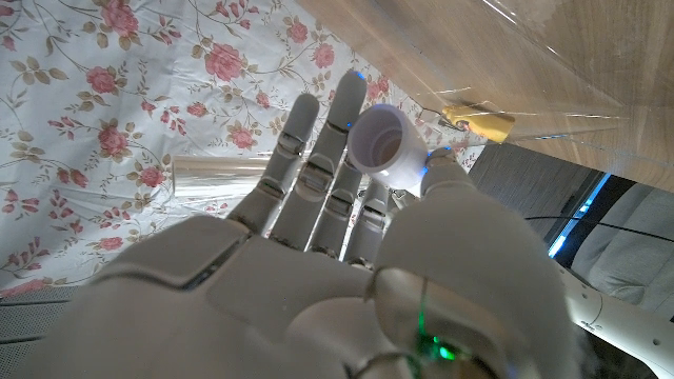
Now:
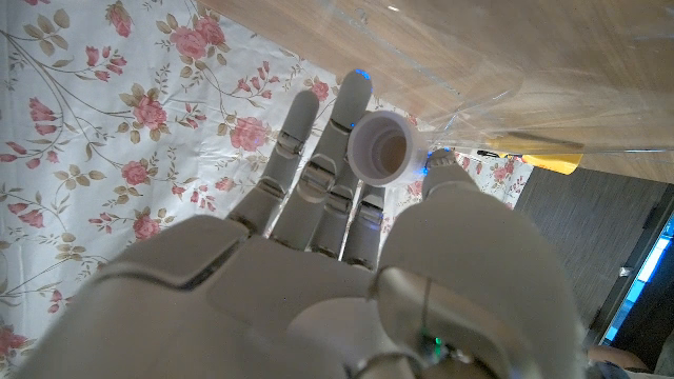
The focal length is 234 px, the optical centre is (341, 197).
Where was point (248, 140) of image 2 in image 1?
[222, 68]
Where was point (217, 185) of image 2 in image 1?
[189, 109]
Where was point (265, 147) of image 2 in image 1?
[241, 82]
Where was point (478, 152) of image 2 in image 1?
[439, 122]
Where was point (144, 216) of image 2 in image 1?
[111, 127]
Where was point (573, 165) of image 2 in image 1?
[504, 135]
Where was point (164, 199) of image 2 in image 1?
[133, 113]
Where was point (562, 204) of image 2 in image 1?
[506, 187]
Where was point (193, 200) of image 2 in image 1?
[163, 120]
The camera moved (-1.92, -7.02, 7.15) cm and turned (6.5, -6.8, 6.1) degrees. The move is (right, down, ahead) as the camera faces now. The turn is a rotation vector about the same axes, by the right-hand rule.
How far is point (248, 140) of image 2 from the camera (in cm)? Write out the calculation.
In image 1: (222, 68)
Lens distortion: small, but non-square pixels can throw off triangulation
Estimated depth ≈ 58.5 cm
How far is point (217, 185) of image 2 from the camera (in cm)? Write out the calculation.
In image 1: (189, 109)
Lens distortion: small, but non-square pixels can throw off triangulation
Estimated depth ≈ 58.5 cm
